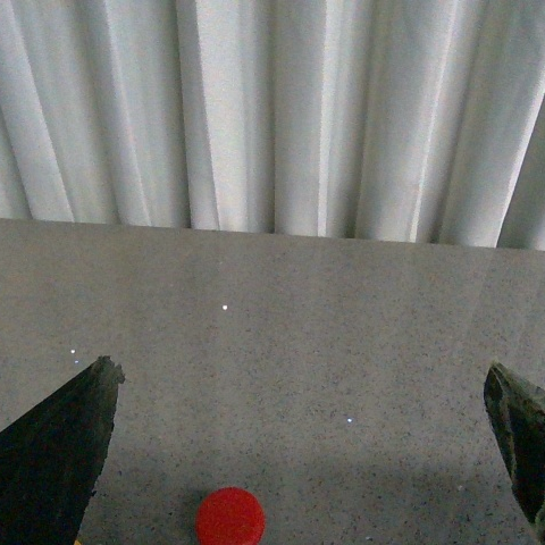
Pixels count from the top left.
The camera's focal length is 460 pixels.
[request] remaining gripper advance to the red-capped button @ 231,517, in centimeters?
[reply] 6.8 cm
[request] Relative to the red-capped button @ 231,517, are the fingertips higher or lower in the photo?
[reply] Higher
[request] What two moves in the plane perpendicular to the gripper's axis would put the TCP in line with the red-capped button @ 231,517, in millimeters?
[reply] Left by 22 mm, then down by 162 mm
